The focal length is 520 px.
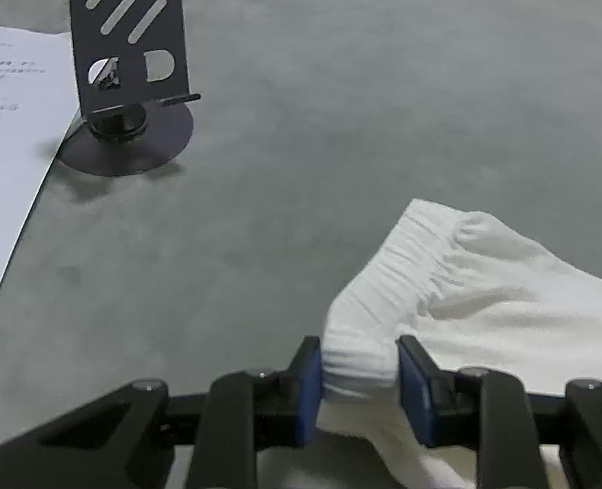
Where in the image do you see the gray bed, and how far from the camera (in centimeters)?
[424, 45], 43.8 centimeters

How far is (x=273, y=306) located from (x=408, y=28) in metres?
0.363

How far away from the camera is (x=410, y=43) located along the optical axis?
0.434 metres

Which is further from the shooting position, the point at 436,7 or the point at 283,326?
the point at 436,7

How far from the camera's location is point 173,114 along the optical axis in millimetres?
289

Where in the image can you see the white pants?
(527, 307)

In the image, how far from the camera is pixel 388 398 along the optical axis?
14.5cm

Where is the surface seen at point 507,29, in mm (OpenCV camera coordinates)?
(245, -261, 539)

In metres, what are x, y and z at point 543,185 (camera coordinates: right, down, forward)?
(0.164, -0.040, 0.317)

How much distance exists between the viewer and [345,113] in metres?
0.326

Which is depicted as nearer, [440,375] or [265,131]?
[440,375]

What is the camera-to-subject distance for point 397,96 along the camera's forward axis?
1.169ft

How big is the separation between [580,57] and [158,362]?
615 millimetres

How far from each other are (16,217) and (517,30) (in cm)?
58.3

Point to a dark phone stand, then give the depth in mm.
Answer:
(128, 59), 220 mm

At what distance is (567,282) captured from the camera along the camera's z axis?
215 mm

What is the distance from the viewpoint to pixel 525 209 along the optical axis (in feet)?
0.961

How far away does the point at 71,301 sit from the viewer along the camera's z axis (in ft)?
0.624

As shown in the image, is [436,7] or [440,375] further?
[436,7]

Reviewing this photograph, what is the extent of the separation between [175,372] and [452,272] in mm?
113
